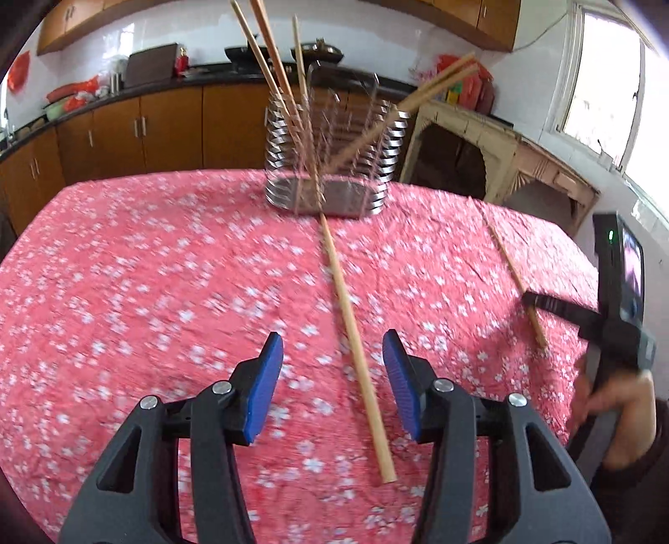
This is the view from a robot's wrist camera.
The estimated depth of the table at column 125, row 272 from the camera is 17.0 centimeters.
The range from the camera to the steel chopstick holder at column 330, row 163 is 24.8 centimeters.
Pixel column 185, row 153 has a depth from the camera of 110.0 centimeters.
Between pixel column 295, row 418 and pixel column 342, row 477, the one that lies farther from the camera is pixel column 295, row 418.
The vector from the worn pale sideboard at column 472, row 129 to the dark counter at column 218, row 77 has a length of 115.2 centimeters.
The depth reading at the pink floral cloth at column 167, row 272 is 18.1 centimeters.
